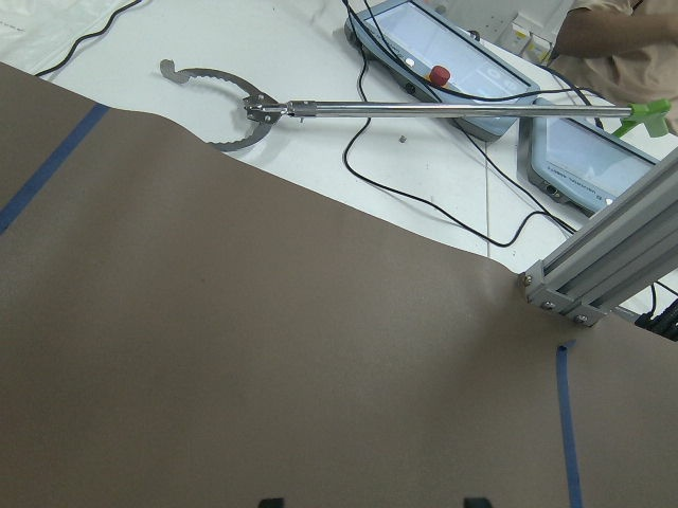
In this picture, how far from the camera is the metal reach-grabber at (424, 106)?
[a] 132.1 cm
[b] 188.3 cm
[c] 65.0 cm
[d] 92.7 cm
[c]
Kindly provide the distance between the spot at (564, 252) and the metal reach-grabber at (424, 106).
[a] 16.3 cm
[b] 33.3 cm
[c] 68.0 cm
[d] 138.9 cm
[b]
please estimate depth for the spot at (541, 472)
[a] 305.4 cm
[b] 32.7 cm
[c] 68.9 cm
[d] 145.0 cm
[b]
